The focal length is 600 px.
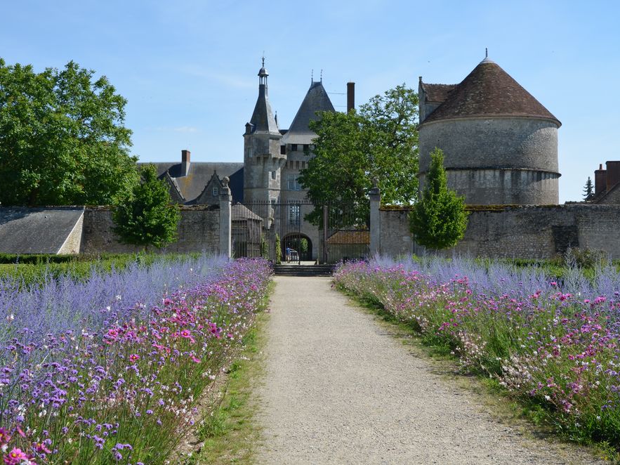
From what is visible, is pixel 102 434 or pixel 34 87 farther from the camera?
pixel 34 87

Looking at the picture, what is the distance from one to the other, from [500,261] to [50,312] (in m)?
11.9

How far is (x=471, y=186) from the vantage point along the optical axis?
30628 mm

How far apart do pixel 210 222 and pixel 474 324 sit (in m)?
18.9

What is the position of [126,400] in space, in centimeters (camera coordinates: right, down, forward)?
(-101, 92, 331)

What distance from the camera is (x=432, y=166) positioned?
23.3 meters

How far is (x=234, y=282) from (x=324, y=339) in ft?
8.04

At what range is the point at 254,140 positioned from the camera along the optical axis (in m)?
51.3

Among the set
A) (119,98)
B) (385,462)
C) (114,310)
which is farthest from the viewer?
(119,98)

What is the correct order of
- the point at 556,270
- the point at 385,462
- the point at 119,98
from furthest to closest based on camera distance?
the point at 119,98 → the point at 556,270 → the point at 385,462

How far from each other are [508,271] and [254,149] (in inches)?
1663

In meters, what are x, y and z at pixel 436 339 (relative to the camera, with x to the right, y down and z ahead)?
(1.77, 1.50, 8.37)

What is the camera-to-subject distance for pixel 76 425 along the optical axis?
320 centimetres

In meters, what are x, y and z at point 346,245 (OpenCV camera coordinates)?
(1.79, 0.64, 29.34)

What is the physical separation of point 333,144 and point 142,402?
3151 cm

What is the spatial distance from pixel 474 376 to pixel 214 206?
2015 cm

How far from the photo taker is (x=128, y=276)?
28.1 feet

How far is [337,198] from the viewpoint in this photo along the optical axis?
111ft

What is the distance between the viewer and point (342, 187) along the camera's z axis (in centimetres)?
3356

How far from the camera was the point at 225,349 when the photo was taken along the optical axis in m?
6.22

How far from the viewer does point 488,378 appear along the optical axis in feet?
20.0

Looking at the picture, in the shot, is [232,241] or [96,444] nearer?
[96,444]

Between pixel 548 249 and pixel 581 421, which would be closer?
pixel 581 421
